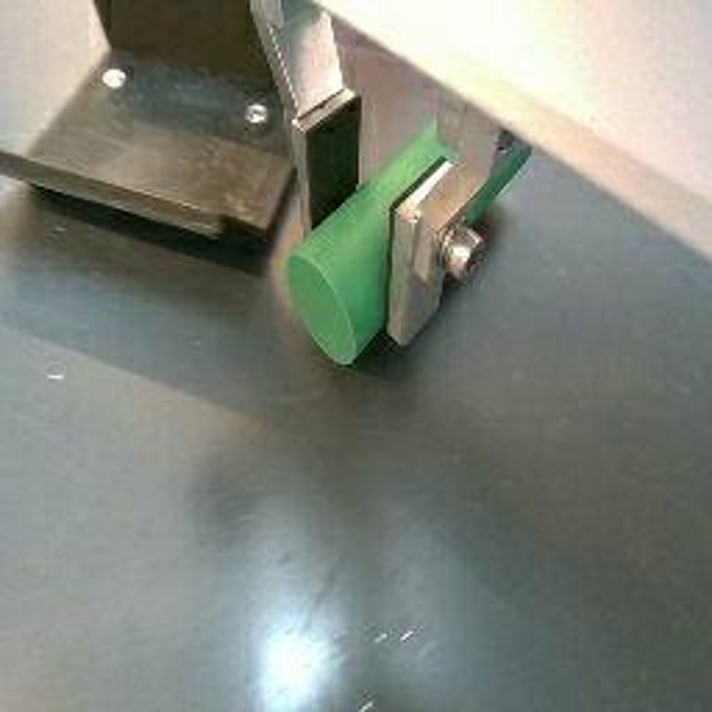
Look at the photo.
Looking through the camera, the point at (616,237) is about 180 mm away.
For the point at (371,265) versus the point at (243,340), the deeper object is the point at (243,340).
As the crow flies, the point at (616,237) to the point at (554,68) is 145 mm.
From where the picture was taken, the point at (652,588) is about 126 mm away.
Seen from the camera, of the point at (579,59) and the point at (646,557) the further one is the point at (646,557).
